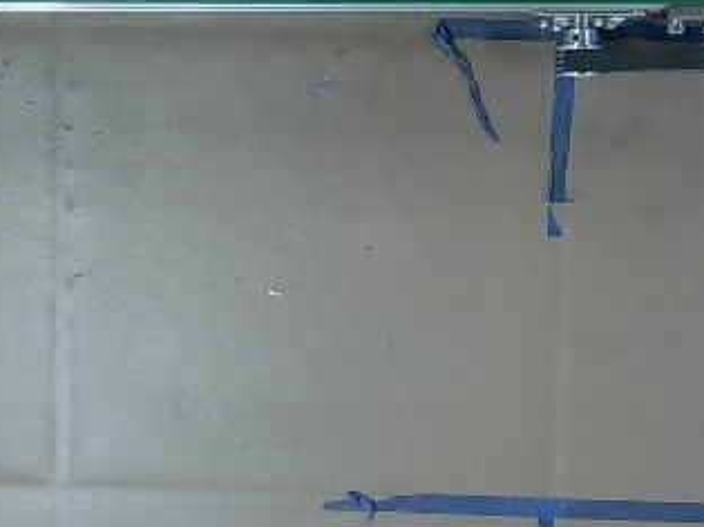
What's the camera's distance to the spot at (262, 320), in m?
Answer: 0.531
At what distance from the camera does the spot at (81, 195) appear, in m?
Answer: 0.531
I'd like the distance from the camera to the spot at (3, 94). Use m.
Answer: 0.527
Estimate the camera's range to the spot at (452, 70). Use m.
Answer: 0.505
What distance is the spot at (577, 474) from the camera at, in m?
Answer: 0.526
